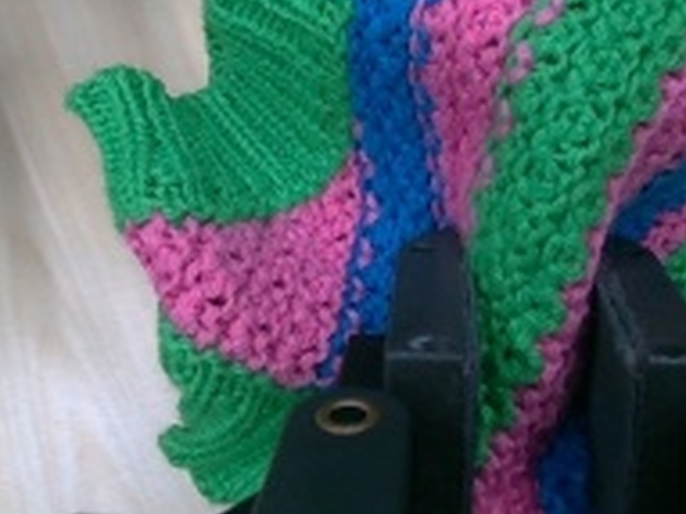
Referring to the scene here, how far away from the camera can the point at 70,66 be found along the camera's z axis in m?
0.32

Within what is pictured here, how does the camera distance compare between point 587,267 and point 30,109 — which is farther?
point 30,109

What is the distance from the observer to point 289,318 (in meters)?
0.11

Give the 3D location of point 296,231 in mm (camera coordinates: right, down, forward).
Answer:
(-7, -4, 120)

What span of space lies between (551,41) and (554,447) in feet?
0.15

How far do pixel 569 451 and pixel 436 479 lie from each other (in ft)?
0.07

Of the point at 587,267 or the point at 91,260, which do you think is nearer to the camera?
the point at 587,267

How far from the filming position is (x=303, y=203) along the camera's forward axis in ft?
0.40

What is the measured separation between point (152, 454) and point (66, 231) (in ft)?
0.29

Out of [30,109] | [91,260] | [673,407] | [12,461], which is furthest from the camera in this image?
[30,109]

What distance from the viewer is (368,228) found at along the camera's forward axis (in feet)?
0.37

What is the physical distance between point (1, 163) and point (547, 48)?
10.82 inches

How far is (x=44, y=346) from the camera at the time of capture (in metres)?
0.28

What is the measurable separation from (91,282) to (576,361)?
23.2cm

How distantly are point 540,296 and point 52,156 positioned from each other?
10.38 inches

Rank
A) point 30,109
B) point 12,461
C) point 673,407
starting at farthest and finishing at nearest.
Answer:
1. point 30,109
2. point 12,461
3. point 673,407

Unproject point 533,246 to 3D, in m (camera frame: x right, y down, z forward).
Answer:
(0.021, -0.001, 0.085)

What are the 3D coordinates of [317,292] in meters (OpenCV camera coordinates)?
(-0.003, 0.005, 0.113)

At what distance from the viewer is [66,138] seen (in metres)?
0.31

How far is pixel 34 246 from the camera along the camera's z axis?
29.8 cm

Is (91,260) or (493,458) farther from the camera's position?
(91,260)

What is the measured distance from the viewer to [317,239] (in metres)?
0.12

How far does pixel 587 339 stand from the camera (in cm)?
8.7
